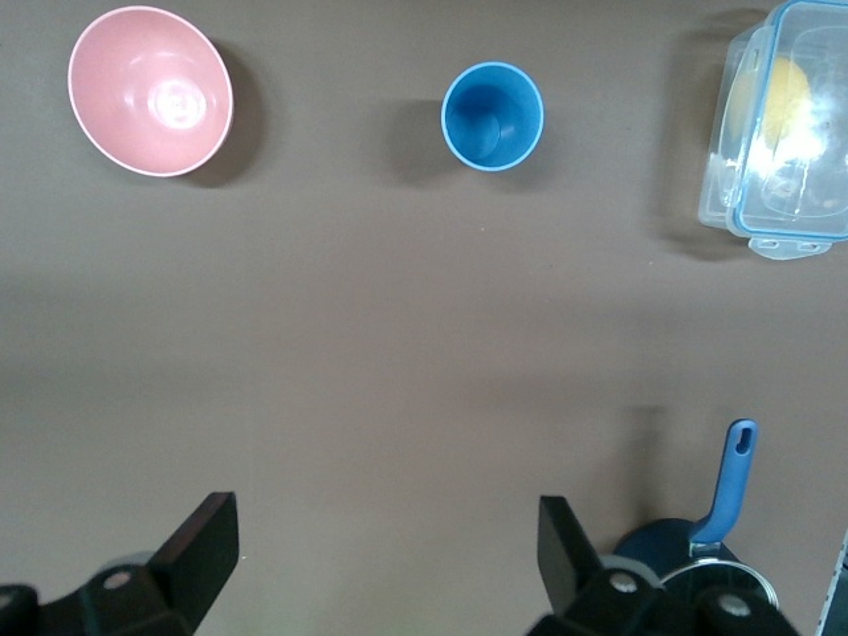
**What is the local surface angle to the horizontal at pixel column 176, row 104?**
4 deg

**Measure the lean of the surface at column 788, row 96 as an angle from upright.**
87 deg

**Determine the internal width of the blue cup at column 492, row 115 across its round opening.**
0.077 m

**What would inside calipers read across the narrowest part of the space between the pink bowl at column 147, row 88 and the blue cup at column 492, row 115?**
0.189 m

